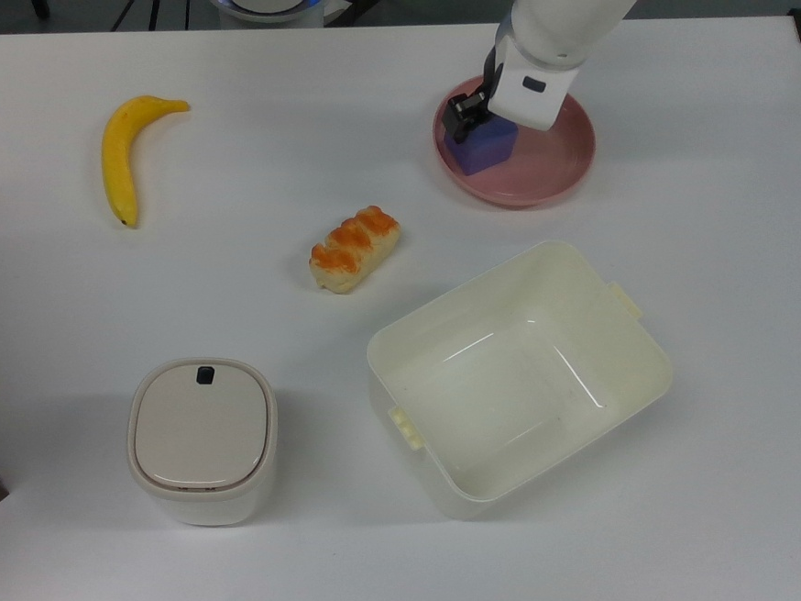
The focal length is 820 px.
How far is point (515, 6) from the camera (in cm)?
75.4
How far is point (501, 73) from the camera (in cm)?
76.9
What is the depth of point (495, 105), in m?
0.773
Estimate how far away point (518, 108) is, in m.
0.769
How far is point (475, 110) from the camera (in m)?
0.910
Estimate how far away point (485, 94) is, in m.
0.867
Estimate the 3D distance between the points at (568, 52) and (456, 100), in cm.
15.4
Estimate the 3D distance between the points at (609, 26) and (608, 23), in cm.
0.9
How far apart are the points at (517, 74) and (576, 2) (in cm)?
10.3
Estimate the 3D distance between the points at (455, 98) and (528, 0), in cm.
16.4
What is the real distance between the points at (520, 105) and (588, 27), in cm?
9.8
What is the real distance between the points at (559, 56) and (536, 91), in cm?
3.7
